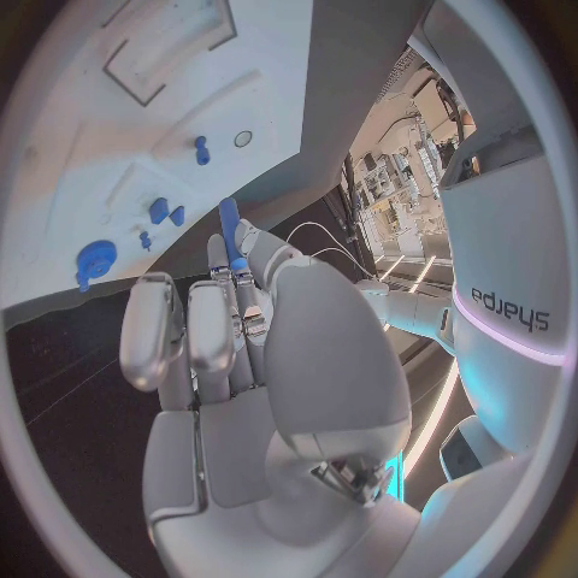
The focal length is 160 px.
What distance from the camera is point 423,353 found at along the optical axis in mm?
2325

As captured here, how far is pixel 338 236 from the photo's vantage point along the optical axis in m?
0.679

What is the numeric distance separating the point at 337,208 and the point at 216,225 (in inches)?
21.37

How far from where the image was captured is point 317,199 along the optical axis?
2.047ft

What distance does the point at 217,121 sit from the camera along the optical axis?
11.3cm

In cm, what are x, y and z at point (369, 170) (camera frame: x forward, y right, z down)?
(233.7, 151.7, -166.4)

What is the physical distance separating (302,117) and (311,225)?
1.657 ft

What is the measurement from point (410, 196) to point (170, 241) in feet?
11.404

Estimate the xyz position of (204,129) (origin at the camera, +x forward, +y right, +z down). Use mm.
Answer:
(113, -74, -119)

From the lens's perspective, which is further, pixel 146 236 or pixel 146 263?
pixel 146 263

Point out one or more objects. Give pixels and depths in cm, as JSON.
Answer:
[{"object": "blue peg", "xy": [228, 224], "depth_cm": 12.8}]

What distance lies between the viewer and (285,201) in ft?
1.530

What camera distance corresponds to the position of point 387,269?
366.6cm

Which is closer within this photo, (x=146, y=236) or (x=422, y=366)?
(x=146, y=236)

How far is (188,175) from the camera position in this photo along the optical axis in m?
0.152

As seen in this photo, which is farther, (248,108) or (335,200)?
(335,200)

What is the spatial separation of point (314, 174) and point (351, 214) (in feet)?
1.113

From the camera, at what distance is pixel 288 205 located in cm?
50.3
